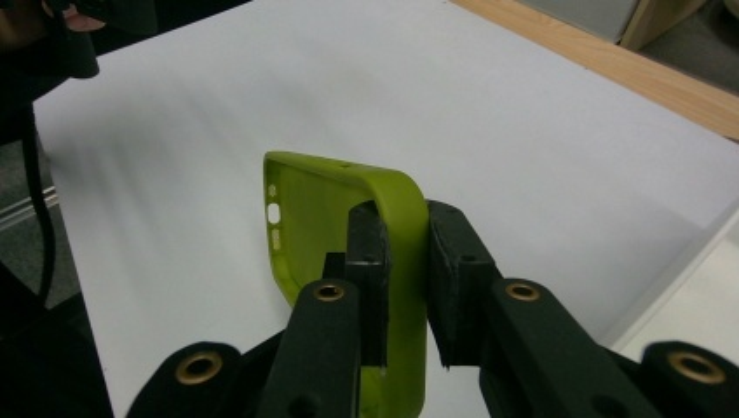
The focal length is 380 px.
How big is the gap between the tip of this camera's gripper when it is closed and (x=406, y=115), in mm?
279

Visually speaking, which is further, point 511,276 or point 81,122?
point 81,122

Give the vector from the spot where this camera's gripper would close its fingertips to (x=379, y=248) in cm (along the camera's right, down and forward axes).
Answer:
(-0.7, 0.1, -4.3)

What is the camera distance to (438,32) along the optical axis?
1.506 feet

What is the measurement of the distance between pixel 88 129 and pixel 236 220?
22.2cm

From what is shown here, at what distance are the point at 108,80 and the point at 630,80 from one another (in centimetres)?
59.5

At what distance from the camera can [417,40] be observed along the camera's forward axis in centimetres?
45.0

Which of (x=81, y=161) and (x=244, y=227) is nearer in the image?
(x=244, y=227)

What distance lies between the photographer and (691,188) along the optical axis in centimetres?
29.6

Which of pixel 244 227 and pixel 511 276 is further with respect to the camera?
pixel 244 227

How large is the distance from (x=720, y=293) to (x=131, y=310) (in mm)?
398

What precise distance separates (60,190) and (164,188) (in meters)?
0.100

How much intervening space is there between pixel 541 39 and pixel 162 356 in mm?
514

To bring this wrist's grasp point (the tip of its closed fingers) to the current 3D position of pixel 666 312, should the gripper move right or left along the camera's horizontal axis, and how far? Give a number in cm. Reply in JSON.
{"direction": "right", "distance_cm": 18.0}

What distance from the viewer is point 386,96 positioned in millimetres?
393

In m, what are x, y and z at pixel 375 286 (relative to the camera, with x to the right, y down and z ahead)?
(0.001, 0.014, 0.067)

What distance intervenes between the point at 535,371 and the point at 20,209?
171.5 centimetres

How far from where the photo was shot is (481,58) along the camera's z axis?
42.0 centimetres

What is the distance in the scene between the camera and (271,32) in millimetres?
487

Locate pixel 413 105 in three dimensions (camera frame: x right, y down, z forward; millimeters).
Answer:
(45, -104, 381)

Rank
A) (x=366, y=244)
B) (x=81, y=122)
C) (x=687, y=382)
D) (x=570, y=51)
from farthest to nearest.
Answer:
(x=570, y=51) → (x=81, y=122) → (x=366, y=244) → (x=687, y=382)

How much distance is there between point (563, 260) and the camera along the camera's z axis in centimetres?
26.8

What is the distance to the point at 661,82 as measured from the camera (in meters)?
0.404

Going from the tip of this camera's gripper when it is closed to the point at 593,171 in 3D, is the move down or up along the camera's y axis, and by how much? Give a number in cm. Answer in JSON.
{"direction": "up", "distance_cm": 3.7}

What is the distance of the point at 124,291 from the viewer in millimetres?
278

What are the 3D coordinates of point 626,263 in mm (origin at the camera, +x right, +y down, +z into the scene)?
(180, 39, 263)

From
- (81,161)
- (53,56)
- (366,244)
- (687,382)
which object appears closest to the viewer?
(687,382)
